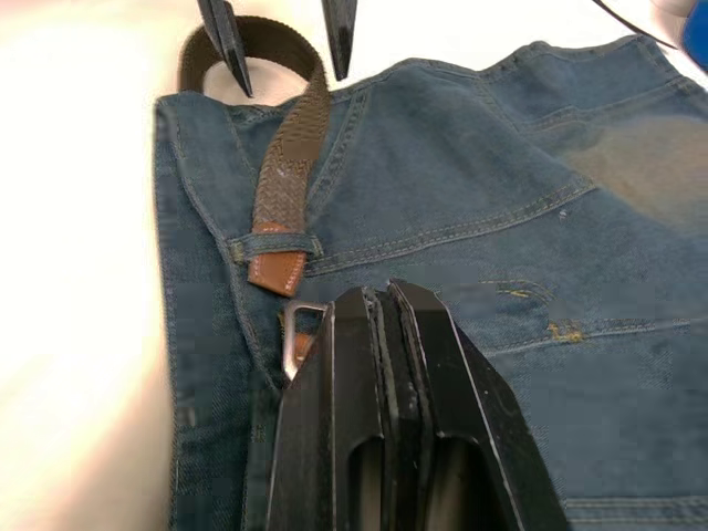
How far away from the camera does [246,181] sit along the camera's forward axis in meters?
0.238

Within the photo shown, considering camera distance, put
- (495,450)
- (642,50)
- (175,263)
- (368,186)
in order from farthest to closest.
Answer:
(642,50), (368,186), (175,263), (495,450)

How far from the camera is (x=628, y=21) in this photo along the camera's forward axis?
486 mm

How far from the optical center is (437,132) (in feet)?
0.992

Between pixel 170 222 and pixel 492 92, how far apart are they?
0.892 ft

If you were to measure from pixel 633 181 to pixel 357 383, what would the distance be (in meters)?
0.342

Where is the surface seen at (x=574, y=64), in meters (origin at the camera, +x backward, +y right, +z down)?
(-0.403, 0.207, -0.182)

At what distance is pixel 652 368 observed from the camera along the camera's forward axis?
235 mm

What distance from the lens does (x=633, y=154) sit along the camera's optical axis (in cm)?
34.1

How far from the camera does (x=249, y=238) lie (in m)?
0.211

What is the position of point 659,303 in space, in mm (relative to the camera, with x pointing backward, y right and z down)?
(-260, 185, 27)

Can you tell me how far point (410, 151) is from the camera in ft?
0.962

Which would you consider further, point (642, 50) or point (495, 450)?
point (642, 50)

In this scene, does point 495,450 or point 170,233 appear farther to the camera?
point 170,233

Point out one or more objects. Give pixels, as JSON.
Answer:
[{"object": "buckle", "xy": [297, 337]}]

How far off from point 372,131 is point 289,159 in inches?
3.00

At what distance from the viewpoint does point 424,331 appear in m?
0.069

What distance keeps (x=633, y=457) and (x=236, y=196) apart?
0.784 ft
